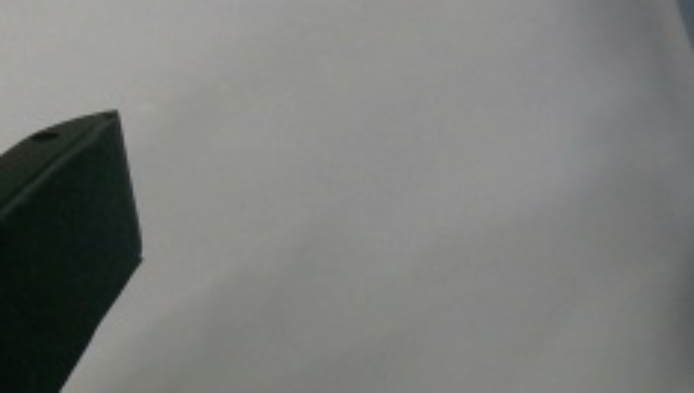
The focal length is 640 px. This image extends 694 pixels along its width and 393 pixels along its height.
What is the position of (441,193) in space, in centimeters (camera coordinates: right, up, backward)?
(1.9, 0.1, -12.9)

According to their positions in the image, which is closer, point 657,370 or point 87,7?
point 657,370

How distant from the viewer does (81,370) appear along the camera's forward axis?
0.413ft

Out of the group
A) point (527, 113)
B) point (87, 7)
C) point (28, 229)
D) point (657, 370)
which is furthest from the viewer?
point (87, 7)

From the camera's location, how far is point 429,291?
0.122 meters

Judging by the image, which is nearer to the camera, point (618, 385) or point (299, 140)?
point (618, 385)

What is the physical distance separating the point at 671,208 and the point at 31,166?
11.1 centimetres

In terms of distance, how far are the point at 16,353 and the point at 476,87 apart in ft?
0.326

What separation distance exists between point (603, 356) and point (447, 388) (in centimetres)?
2.9

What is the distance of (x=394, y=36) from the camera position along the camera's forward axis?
0.470ft

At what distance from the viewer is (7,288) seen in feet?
0.234

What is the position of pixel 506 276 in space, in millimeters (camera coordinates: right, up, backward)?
(30, -15, -122)

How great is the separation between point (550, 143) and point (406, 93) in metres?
0.032

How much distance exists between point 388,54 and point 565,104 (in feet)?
0.131

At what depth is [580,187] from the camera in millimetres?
126

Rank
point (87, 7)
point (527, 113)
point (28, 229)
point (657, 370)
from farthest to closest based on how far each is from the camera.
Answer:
1. point (87, 7)
2. point (527, 113)
3. point (657, 370)
4. point (28, 229)

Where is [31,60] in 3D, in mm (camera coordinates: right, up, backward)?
(-75, 32, -153)

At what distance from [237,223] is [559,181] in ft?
0.215

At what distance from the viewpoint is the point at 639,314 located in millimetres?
116

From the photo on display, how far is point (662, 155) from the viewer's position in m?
0.126

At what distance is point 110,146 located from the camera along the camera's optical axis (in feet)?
0.304

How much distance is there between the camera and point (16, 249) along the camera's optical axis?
73 millimetres

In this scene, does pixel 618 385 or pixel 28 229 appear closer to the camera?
pixel 28 229
